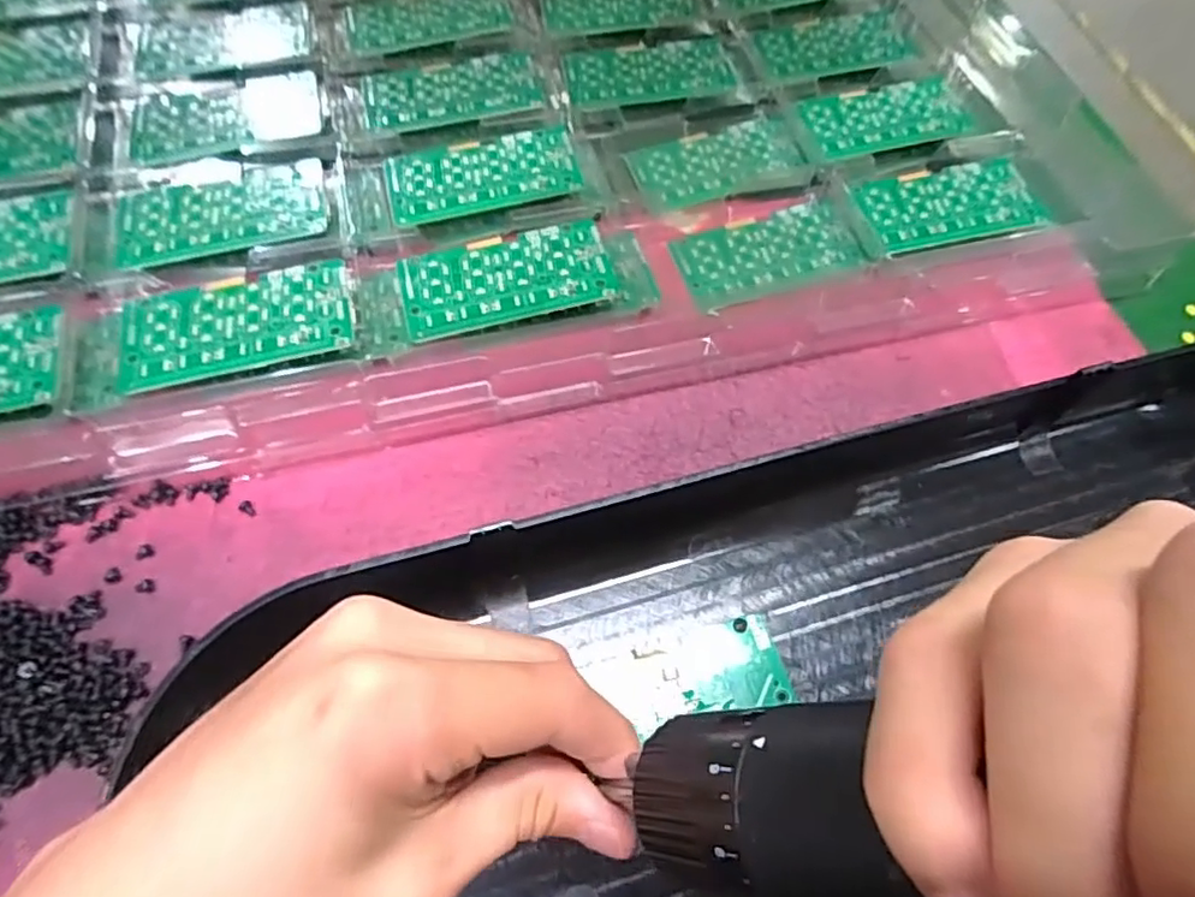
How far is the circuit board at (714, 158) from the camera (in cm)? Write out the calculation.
Edges: (634, 182), (797, 147)
Real size ≈ 9.2 cm
Apparent size = √((797 - 634)² + (182 - 147)²) = 167 px
Focal length ≈ 700 px
Depth = focal length · real size / apparent size = 700 · 9.2 / 167 = 38.6 cm
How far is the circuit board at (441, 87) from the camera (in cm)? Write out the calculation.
Edges: (363, 108), (539, 78)
Real size ≈ 9.7 cm
Apparent size = √((539 - 363)² + (108 - 78)²) = 179 px
Depth = focal length · real size / apparent size = 700 · 9.7 / 179 = 37.9 cm
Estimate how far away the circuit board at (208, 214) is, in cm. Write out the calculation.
Edges: (114, 234), (326, 196)
Real size ≈ 10.1 cm
Apparent size = √((326 - 114)² + (234 - 196)²) = 215 px
Depth = focal length · real size / apparent size = 700 · 10.1 / 215 = 32.9 cm
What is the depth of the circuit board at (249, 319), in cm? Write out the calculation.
Edges: (117, 350), (352, 302)
Real size ≈ 10.2 cm
Apparent size = √((352 - 117)² + (350 - 302)²) = 240 px
Depth = focal length · real size / apparent size = 700 · 10.2 / 240 = 29.7 cm
